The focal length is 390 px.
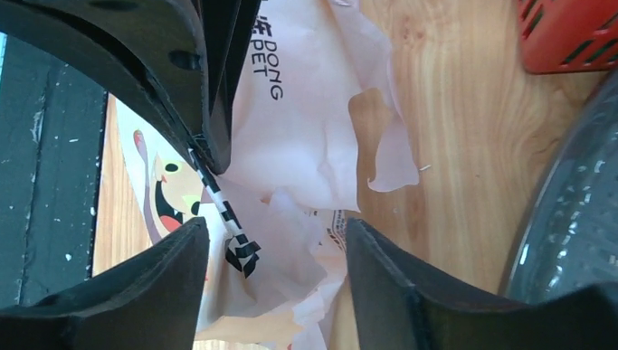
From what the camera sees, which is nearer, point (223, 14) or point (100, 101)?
point (223, 14)

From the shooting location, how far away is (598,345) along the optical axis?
37 mm

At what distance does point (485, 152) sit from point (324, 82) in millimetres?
163

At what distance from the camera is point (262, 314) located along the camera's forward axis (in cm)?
15.7

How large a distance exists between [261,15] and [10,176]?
303 millimetres

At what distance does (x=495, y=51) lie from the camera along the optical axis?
1.044 ft

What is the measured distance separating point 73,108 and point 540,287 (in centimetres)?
38.6

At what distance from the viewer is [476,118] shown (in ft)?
1.009

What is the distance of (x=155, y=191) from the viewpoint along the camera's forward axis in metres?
0.204

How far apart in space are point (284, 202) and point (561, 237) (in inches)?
5.94

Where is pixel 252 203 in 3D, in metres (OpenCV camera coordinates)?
(-0.024, 0.012, 0.163)

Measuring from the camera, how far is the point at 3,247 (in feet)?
1.050

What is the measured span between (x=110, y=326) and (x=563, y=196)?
0.773 ft

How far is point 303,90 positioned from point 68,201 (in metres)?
0.258

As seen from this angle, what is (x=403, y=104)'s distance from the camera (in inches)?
12.43

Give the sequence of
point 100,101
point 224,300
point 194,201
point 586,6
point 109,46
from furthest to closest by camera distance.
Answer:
1. point 100,101
2. point 586,6
3. point 194,201
4. point 224,300
5. point 109,46

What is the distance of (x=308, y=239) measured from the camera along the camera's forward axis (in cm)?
17.6

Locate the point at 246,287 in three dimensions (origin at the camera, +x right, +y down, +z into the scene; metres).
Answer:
(-0.025, 0.044, 0.151)

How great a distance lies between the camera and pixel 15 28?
7.6 centimetres

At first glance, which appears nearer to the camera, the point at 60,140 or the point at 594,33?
the point at 594,33

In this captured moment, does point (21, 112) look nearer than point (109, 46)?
No

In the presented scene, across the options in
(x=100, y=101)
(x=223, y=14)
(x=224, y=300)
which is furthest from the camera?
(x=100, y=101)

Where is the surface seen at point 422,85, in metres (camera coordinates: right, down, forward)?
(0.089, -0.071, 0.318)
